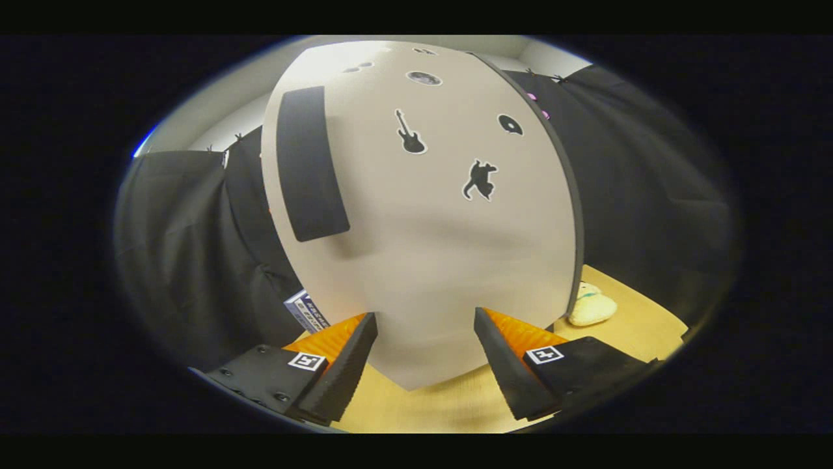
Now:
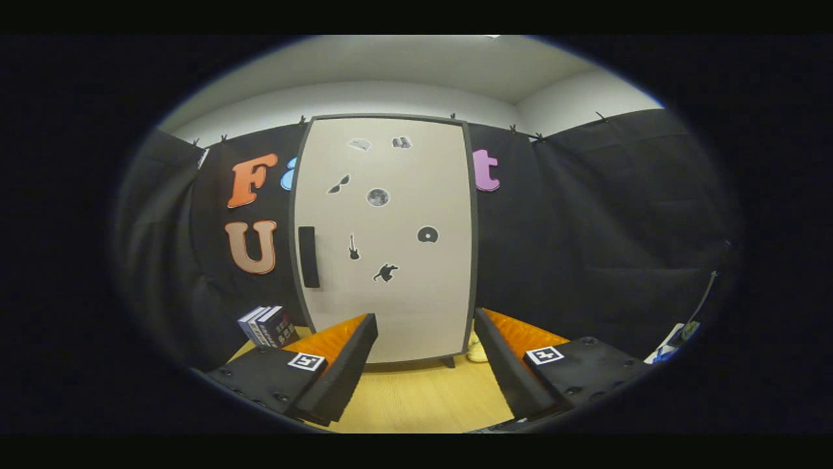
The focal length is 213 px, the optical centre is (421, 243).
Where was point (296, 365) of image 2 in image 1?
on the gripper
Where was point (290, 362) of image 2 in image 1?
on the gripper
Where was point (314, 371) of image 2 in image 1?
on the gripper
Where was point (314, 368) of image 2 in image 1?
on the gripper
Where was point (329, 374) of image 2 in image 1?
on the gripper
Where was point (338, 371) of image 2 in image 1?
on the gripper
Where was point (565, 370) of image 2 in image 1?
on the gripper
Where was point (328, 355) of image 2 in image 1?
on the gripper
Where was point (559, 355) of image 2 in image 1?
on the gripper
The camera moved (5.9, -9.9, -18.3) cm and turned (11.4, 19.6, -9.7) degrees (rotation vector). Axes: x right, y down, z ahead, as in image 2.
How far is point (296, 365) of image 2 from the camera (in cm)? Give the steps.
In image 1: it moves with the camera, so can't triangulate
Depth ≈ 6.5 cm
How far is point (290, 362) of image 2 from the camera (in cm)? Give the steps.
In image 1: it moves with the camera, so can't triangulate
Depth ≈ 6.5 cm
